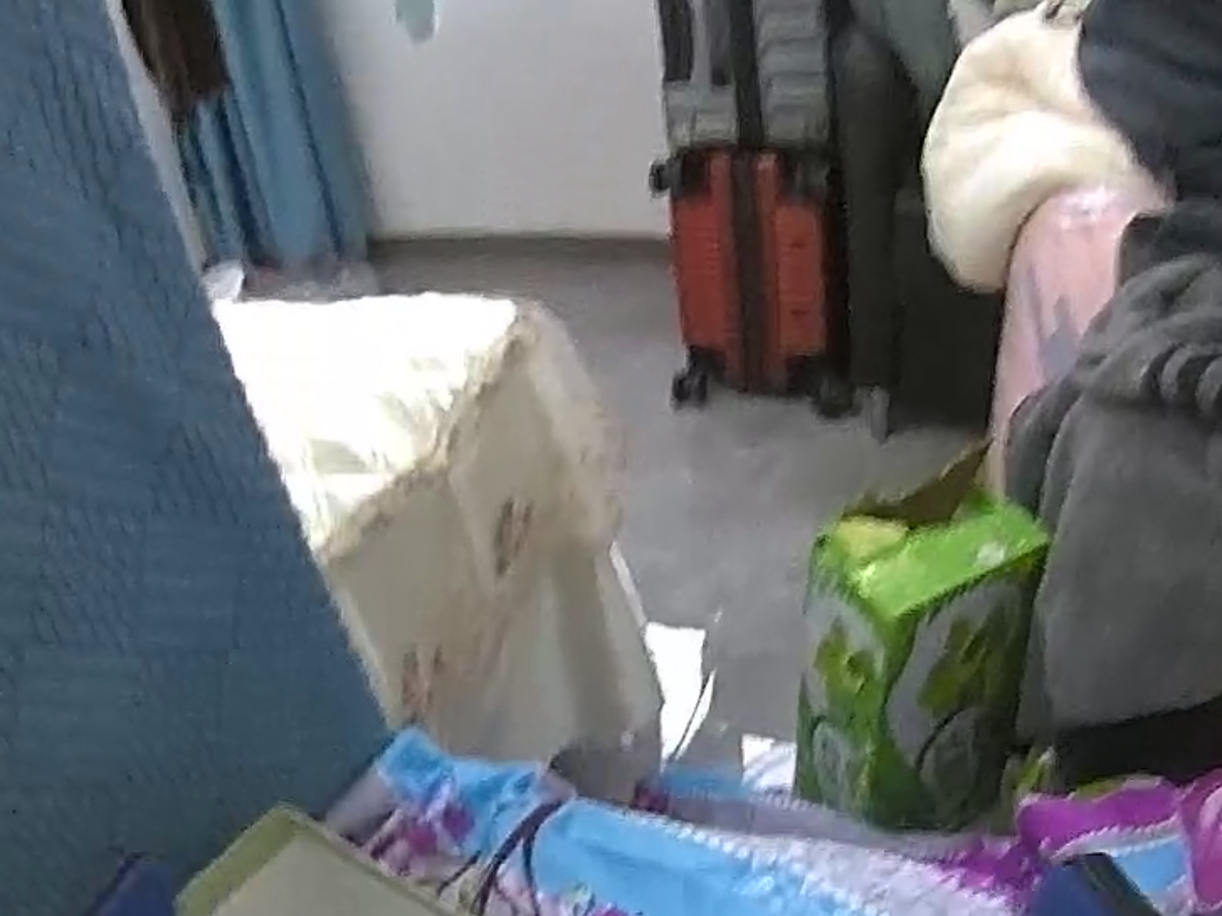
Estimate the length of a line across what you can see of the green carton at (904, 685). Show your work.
Physical span ≈ 31.5 cm
Edges: (879, 826), (944, 472)
Span in pixels = √((944 - 879)² + (826 - 472)²) = 360 px
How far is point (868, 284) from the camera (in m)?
1.40
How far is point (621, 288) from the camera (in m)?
2.16
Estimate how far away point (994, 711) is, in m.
0.89
